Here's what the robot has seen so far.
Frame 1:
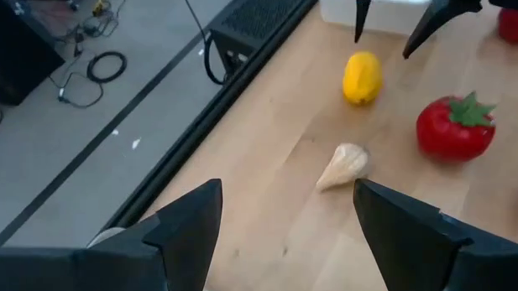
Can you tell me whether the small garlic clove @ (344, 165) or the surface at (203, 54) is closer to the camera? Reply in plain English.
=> That's the small garlic clove @ (344, 165).
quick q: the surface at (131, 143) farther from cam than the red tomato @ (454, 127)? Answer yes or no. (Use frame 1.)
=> Yes
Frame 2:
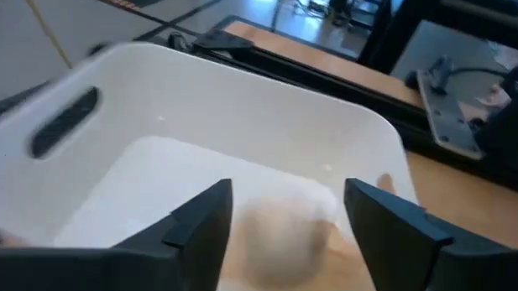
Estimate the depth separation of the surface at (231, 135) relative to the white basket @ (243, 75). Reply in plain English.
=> 3.5 cm farther.
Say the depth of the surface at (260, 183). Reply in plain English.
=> Roughly 21.4 cm from the viewpoint.
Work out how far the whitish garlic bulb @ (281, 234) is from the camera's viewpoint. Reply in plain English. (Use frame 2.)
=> I'd say 18.7 cm.
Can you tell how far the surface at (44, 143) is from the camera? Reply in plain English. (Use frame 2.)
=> Roughly 13.1 cm from the viewpoint.
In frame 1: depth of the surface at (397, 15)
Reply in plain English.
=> The camera is 38.1 cm from the surface at (397, 15).
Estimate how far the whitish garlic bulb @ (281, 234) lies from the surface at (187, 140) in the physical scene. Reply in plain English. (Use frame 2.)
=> Around 10.7 cm.
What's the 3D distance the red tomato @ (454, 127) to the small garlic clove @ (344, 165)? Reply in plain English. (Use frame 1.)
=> Just about 10.9 cm.
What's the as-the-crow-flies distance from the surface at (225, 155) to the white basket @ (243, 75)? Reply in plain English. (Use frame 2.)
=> It's about 6.8 cm.
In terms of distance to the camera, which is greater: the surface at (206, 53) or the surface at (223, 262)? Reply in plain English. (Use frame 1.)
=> I'd go with the surface at (206, 53).
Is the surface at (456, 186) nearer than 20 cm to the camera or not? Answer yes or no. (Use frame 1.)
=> No
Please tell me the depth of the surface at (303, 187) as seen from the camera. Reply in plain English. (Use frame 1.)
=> That's 31.3 cm.
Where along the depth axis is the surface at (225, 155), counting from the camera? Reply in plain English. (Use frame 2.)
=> Estimated at 22.5 cm.
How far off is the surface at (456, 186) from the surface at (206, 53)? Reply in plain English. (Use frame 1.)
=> Approximately 120.7 cm.
